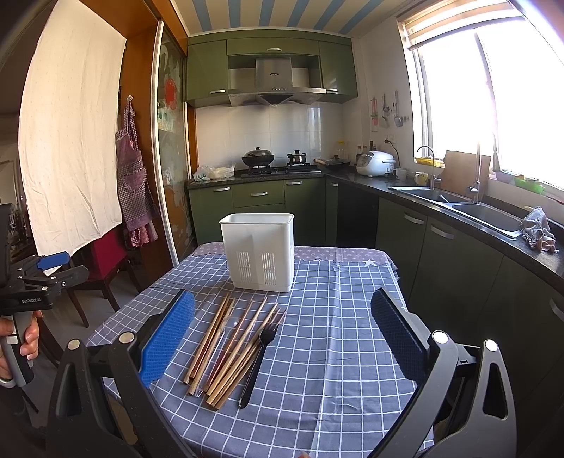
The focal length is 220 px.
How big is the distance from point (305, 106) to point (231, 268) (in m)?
2.354

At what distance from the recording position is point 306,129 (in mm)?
2291

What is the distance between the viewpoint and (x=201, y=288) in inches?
19.01

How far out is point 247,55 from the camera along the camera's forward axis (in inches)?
63.12

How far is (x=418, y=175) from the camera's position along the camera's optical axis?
123.8 centimetres

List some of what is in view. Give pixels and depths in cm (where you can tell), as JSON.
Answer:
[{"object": "clear plastic spoon", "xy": [231, 326]}, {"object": "white slotted utensil holder", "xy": [259, 252], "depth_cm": 42.7}, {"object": "black plastic fork", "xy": [257, 363], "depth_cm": 28.2}, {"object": "sink", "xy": [458, 206]}, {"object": "blue checked cloth", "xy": [335, 335], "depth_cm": 32.8}]

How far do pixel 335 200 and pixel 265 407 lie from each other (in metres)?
1.749

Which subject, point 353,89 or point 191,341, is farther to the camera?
point 353,89

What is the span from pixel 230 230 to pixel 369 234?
111.3 cm

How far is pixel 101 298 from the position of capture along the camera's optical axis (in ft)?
4.727

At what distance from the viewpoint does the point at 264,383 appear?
249 millimetres

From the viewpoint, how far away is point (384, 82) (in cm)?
148.8

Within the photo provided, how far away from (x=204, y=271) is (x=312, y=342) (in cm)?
35.9

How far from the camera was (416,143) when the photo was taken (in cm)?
137.1

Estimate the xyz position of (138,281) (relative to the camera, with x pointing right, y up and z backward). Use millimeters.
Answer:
(-1239, -427, -1575)

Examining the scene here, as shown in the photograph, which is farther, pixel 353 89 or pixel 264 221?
pixel 353 89

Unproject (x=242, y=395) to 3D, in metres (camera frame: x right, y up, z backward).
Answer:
(-0.050, -0.219, -0.228)
